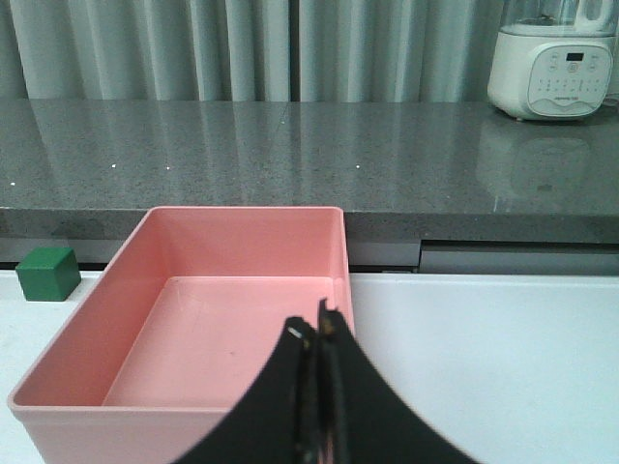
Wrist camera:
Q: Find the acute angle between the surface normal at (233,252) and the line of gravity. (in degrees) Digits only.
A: 90
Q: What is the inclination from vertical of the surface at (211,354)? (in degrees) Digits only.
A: 89
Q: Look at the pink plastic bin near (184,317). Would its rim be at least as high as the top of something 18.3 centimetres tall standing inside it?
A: No
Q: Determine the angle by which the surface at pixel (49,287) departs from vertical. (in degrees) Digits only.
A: 2
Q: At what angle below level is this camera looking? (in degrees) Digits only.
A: 29
